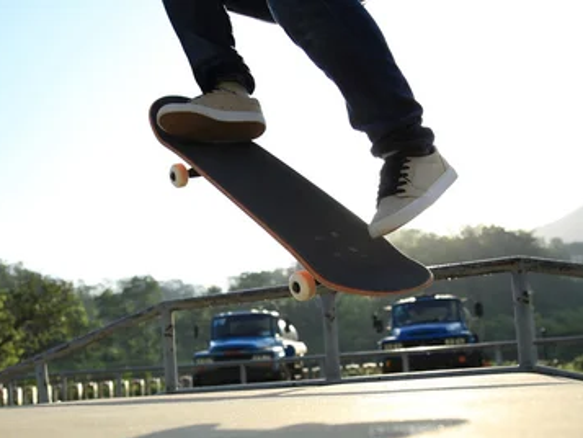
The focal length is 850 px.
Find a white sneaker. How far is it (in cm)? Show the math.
Pixel: (214, 118)
Edge pixels: (157, 118), (263, 116)
Size in pixels = √((263 − 157)² + (118 − 116)²) = 106 px
True size ≈ 25.2 cm
Distance from the camera = focal length × true size ÷ size in pixels = 850 × 25.2 ÷ 106 = 202.1 cm
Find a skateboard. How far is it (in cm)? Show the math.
Pixel: (296, 218)
Edge pixels: (149, 116), (413, 290)
Size in pixels = √((413 − 149)² + (290 − 116)²) = 316 px
True size ≈ 72.2 cm
Distance from the camera = focal length × true size ÷ size in pixels = 850 × 72.2 ÷ 316 = 194.2 cm
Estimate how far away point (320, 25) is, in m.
1.70
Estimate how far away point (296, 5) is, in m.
1.70
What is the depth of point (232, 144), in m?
2.14
